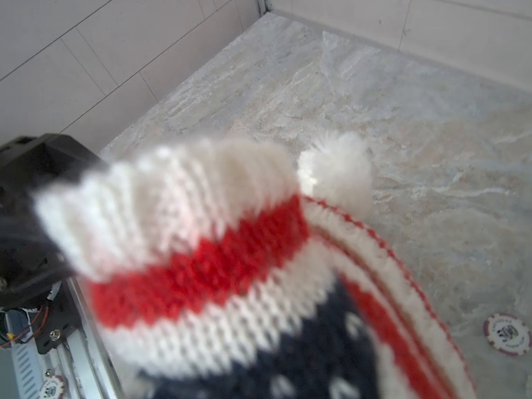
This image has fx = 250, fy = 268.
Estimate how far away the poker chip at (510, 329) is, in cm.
26.3
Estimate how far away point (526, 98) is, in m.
0.39
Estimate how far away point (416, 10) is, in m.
0.45
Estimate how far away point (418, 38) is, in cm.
47.9
